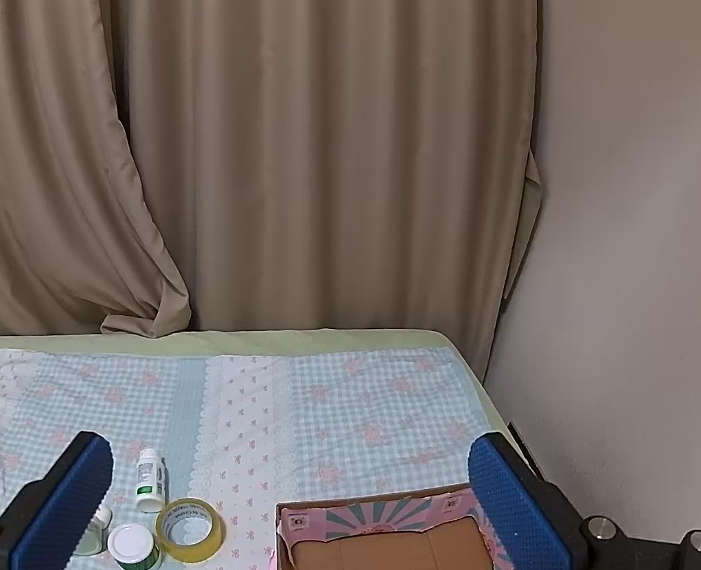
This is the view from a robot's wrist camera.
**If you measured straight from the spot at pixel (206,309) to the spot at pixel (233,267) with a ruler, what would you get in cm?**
Best guess: 12.6 cm.

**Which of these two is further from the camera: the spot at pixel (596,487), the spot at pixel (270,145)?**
Looks like the spot at pixel (270,145).

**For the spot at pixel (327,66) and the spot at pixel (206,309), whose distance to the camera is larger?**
The spot at pixel (206,309) lies farther out.

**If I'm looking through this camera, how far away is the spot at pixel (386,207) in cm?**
The spot at pixel (386,207) sits about 95.7 cm away.

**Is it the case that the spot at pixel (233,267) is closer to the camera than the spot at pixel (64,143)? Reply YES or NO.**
NO

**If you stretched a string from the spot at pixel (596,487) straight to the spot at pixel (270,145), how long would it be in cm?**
approx 96.2 cm

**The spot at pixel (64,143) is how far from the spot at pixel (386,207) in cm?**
Just about 72.9 cm.

